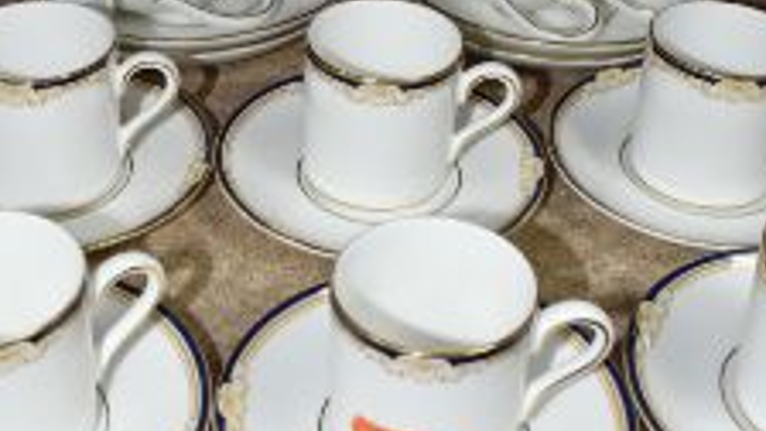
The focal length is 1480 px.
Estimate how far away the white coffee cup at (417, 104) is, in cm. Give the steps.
Opposite edges: (303, 101), (522, 101)
Real size: about 11.7 cm
Size in pixels = 522 - 303 = 219 px
Distance from the camera = focal length * real size / size in pixels = 1480 * 11.7 / 219 = 79.1 cm
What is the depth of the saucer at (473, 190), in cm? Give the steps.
Opposite edges: (219, 141), (541, 201)
Real size: about 18.1 cm
Size in pixels = sqrt((541 - 219)^2 + (201 - 141)^2) = 328 px
Distance from the camera = focal length * real size / size in pixels = 1480 * 18.1 / 328 = 81.7 cm
